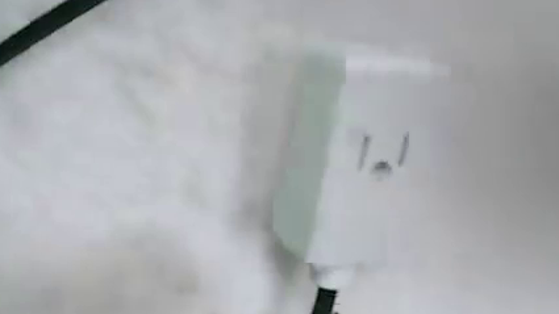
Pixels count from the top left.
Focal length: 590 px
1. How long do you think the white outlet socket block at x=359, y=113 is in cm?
6.2 cm.
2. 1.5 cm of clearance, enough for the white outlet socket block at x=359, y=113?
No.
